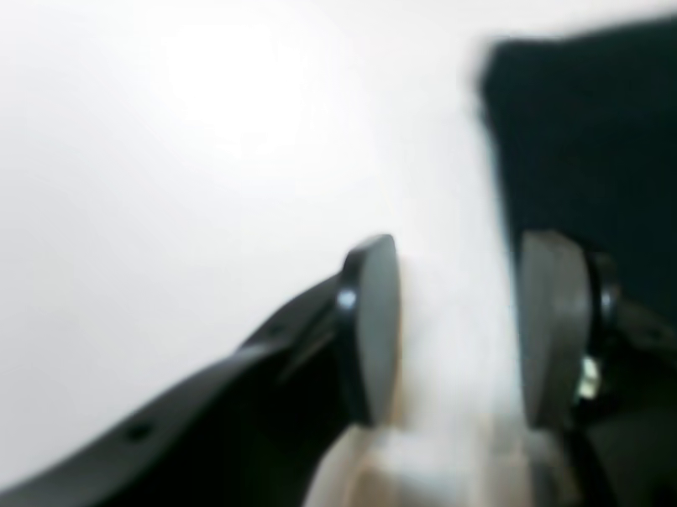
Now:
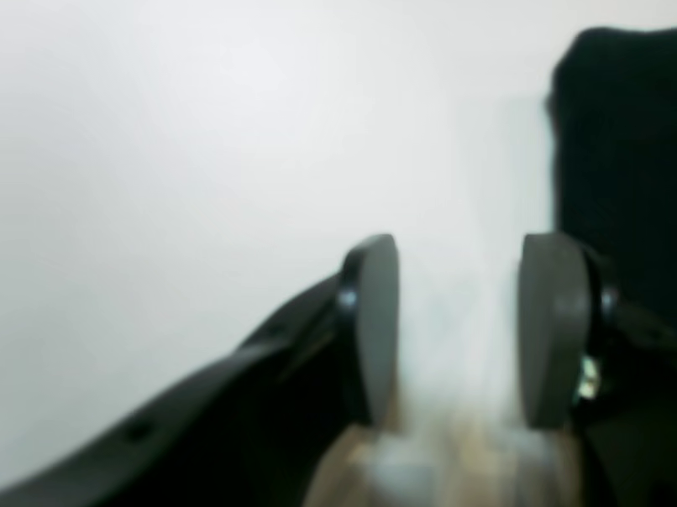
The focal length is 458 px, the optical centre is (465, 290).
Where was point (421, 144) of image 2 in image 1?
[358, 165]
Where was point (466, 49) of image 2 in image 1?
[394, 67]
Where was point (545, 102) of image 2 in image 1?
[476, 114]
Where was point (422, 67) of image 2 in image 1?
[351, 90]
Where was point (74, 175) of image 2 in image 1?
[26, 229]
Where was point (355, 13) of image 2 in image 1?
[281, 44]
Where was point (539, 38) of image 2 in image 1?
[467, 47]
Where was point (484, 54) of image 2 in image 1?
[412, 70]
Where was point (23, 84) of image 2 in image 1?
out of view
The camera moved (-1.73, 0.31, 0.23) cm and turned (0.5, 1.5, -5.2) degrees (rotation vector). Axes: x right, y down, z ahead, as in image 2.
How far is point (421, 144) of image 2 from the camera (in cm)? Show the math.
Same point in image 1: (358, 165)
Lens distortion: small
Without the rotation = (358, 165) rotated by (-0.5, -1.5, 5.2) degrees = (357, 159)
Parallax in x = 357 - 421 = -64 px
Pixels from centre = 357 - 465 = -108 px
Depth = (focal length * move right - pixels from centre * move ahead) / parallax = (458 * (-1.73) - (-108) * 0.23) / (-64) = (-792.34 - (-24.84)) / (-64) = -767.5 / (-64) = 12.0 cm
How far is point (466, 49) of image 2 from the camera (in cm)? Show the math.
Same point in image 1: (394, 67)
Lens distortion: small
Without the rotation = (394, 67) rotated by (-0.5, -1.5, 5.2) degrees = (402, 65)
Parallax in x = 402 - 466 = -64 px
Pixels from centre = 402 - 465 = -63 px
Depth = (focal length * move right - pixels from centre * move ahead) / parallax = (458 * (-1.73) - (-63) * 0.23) / (-64) = (-792.34 - (-14.49)) / (-64) = -777.85 / (-64) = 12.2 cm
